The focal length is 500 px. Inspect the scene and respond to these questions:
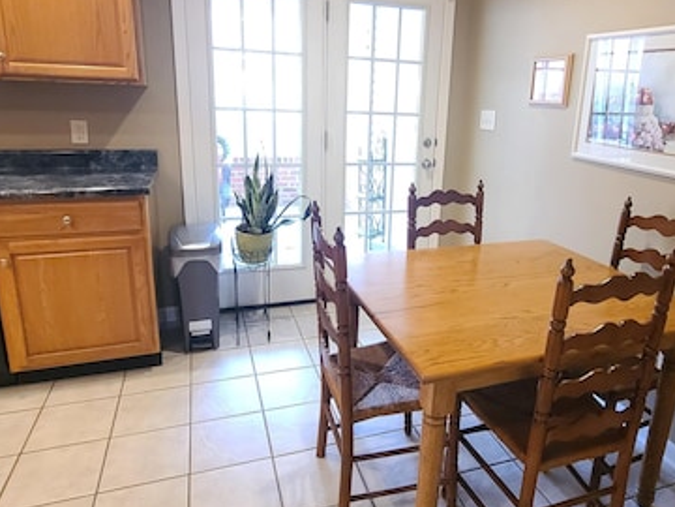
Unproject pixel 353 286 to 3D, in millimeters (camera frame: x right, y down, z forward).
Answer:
(61, 106, 1677)

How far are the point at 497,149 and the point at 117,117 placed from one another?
2.11 meters

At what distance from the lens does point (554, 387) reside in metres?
1.21

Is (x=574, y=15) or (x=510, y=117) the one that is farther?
(x=510, y=117)

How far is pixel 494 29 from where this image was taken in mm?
2812

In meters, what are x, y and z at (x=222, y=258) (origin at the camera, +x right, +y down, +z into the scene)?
(-0.60, 0.02, 2.74)

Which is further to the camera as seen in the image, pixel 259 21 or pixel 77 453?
pixel 259 21

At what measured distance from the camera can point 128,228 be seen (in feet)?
7.57

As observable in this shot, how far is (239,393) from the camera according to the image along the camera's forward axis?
2391mm

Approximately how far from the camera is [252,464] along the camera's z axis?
6.40 ft

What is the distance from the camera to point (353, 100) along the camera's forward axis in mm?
2993

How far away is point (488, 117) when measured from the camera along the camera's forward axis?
9.66ft

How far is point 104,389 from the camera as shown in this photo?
243cm

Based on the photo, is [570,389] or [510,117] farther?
[510,117]

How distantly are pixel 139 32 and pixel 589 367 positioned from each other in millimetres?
2313

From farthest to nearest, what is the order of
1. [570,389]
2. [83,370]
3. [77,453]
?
[83,370]
[77,453]
[570,389]

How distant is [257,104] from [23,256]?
1.37 metres

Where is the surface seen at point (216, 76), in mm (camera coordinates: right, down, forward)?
(-650, -978, 2762)

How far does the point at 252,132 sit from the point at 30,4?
3.73ft

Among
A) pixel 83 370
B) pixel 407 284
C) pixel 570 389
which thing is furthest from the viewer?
pixel 83 370

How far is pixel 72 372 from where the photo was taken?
98.5 inches

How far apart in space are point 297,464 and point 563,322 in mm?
1228

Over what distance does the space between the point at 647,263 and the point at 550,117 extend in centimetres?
95
